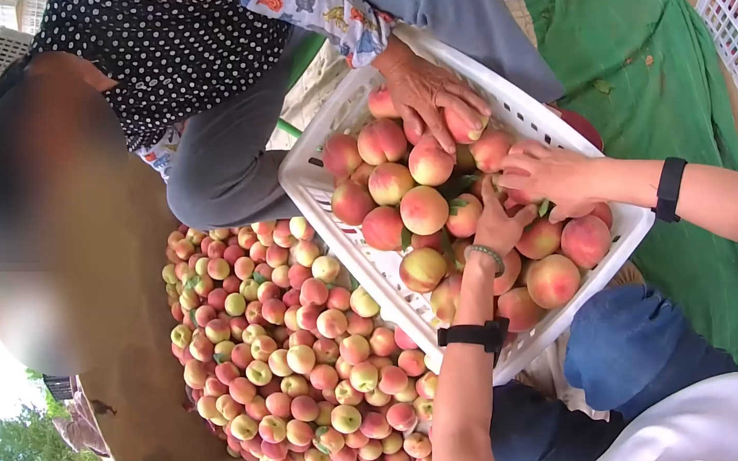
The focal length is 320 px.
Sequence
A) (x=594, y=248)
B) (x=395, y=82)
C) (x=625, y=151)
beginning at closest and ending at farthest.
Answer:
1. (x=594, y=248)
2. (x=395, y=82)
3. (x=625, y=151)

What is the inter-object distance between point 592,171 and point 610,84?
19.33 inches

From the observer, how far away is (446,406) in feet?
0.92

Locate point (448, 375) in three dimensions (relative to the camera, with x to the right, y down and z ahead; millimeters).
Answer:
(77, 150, 297)

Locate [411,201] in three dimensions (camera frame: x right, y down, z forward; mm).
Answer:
(63, -42, 469)

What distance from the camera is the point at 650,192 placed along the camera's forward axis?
0.21m

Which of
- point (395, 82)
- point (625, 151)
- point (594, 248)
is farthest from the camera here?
point (625, 151)

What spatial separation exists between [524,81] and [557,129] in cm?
12.0

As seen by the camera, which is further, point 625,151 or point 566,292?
point 625,151

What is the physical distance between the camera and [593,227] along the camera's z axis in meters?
0.35

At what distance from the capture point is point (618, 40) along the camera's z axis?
500mm

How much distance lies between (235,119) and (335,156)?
190 millimetres

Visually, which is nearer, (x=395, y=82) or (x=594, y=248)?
(x=594, y=248)

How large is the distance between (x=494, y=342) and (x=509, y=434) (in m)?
0.12

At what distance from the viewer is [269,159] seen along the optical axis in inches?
21.88

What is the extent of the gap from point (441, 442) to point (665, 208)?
312 millimetres

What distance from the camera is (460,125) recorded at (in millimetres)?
431

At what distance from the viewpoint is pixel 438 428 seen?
0.27m

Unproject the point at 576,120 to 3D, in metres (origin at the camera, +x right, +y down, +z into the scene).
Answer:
(0.444, -0.232, 0.555)

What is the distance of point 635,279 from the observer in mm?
488

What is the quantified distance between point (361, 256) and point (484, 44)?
14.26 inches

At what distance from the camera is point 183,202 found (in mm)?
411
